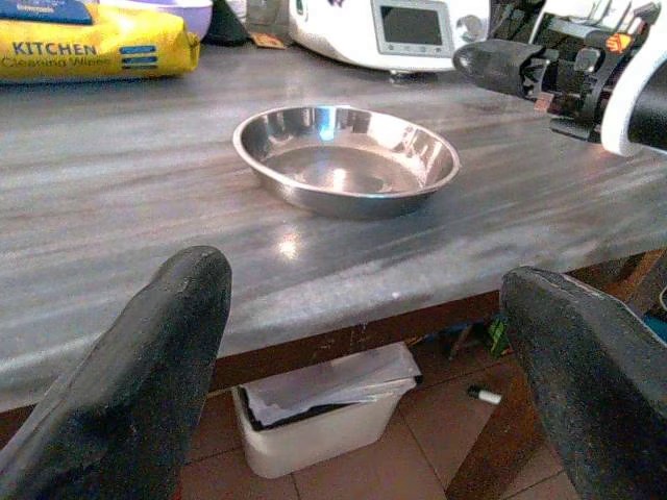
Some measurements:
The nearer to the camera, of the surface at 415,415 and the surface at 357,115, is the surface at 357,115.
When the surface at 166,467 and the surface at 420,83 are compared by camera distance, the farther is the surface at 420,83.
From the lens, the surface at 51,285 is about 19 cm away.
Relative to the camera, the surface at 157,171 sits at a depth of 29 cm.
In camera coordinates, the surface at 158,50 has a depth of 41 cm.
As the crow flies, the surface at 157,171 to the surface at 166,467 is 26 cm.
